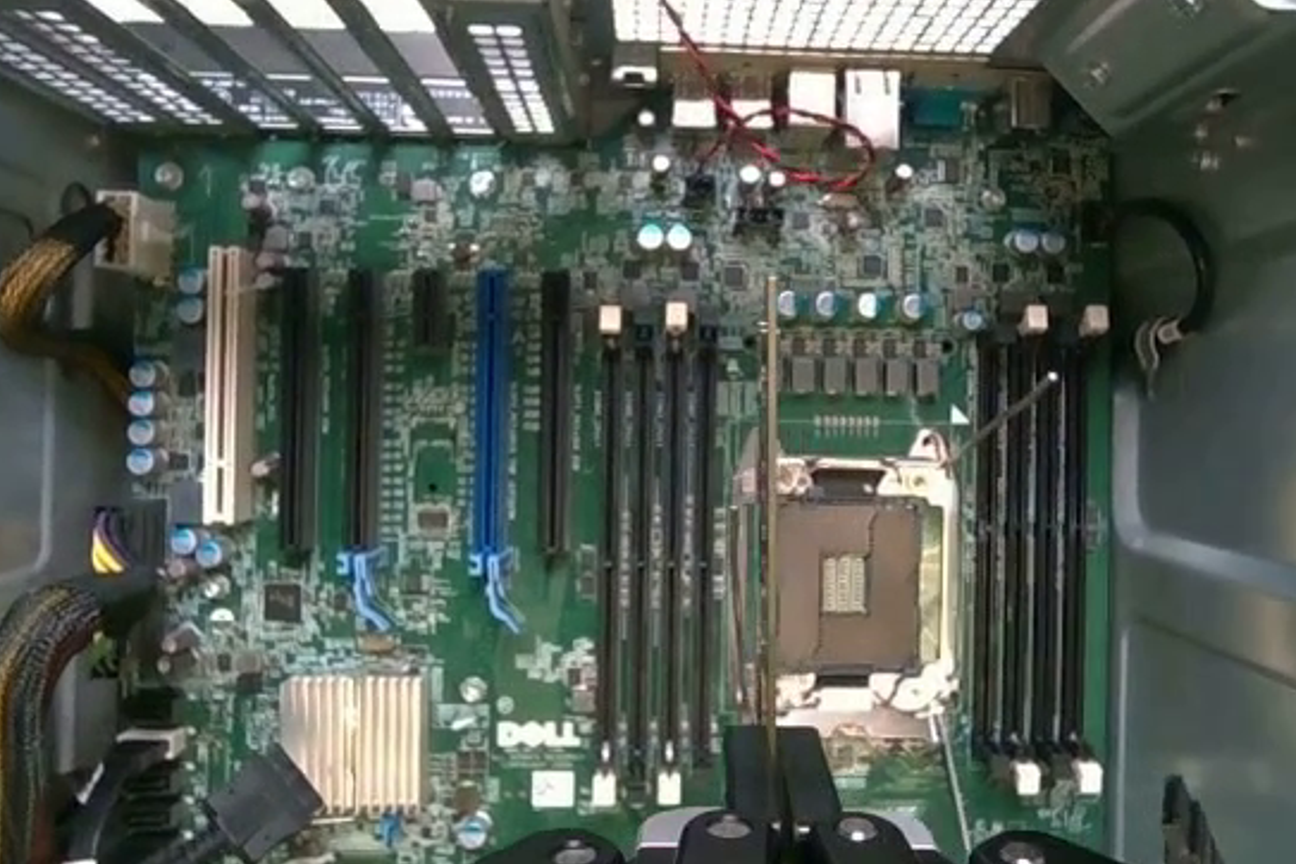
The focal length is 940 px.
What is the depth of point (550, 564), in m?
0.308
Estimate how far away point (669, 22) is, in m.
0.261
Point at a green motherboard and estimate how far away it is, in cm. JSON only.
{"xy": [504, 385], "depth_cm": 30.2}
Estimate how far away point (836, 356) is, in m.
0.312
